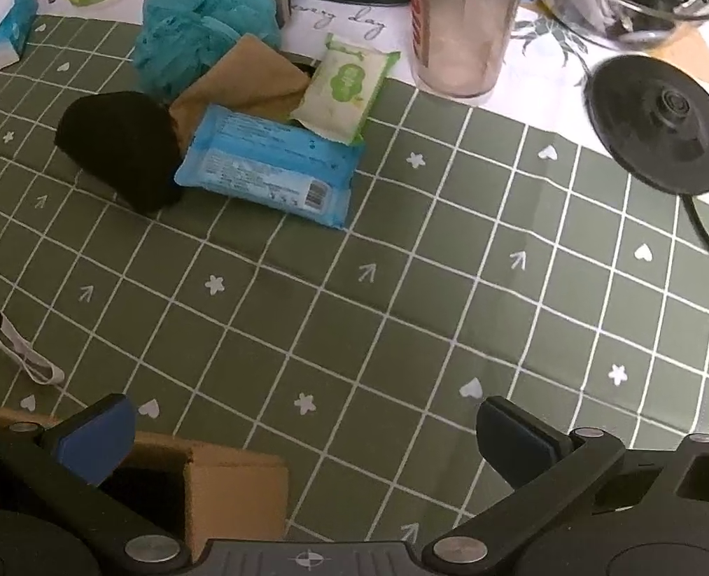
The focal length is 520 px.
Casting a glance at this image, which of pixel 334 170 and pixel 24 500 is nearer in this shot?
pixel 24 500

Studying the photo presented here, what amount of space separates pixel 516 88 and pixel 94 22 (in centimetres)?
43.4

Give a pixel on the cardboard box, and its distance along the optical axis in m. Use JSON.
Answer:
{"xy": [232, 488], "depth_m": 0.188}

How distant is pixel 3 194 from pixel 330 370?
333 mm

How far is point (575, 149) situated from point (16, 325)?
457mm

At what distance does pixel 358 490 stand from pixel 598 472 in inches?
9.44

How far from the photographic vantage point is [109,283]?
0.354 meters

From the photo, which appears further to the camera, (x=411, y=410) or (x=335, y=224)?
(x=335, y=224)

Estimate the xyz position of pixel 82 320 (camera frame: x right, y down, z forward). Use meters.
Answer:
(-0.197, 0.025, 0.345)

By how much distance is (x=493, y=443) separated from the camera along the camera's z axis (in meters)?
0.137

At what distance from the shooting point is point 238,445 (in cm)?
31.3

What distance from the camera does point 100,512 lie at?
6.4 centimetres

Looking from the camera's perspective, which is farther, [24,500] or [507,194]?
[507,194]

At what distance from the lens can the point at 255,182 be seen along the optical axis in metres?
0.351

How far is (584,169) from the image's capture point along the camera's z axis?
0.368 metres

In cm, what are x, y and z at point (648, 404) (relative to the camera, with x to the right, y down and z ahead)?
(19.8, 7.8, 30.6)

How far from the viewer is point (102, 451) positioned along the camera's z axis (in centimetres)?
11.2

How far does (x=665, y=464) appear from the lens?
0.083 meters
